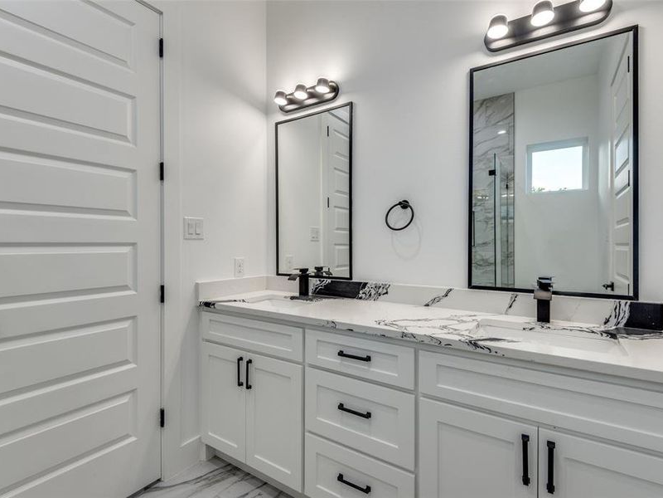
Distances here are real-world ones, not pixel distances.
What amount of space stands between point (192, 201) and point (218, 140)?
0.43m

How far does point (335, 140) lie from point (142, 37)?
1126 mm

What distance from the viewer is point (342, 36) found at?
6.98 ft

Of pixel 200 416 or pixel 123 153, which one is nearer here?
pixel 123 153

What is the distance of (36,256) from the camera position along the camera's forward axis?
1379 millimetres

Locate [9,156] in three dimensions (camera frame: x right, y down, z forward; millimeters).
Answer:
(-1228, -352, 1315)

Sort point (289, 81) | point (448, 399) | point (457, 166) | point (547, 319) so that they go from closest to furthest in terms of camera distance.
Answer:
point (448, 399), point (547, 319), point (457, 166), point (289, 81)

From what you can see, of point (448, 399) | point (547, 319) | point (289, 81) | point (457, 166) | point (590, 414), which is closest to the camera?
point (590, 414)

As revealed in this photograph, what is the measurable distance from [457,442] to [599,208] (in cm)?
110

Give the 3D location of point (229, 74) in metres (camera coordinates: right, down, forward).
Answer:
(-0.65, -1.10, 2.19)

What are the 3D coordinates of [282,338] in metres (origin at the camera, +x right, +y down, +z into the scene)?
(-0.23, 0.42, 1.63)

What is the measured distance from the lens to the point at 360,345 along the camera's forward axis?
1390 mm

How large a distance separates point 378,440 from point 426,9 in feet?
6.84

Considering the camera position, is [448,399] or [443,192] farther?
[443,192]

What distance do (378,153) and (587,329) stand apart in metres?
1.29

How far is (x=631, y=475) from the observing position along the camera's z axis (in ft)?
3.06

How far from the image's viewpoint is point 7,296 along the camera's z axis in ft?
4.31

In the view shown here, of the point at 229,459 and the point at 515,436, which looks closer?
the point at 515,436

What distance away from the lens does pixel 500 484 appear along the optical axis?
1109 mm

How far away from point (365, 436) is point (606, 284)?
1155 mm

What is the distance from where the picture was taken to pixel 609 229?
55.7 inches

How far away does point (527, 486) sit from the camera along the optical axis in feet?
3.50

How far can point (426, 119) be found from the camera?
1.83 metres
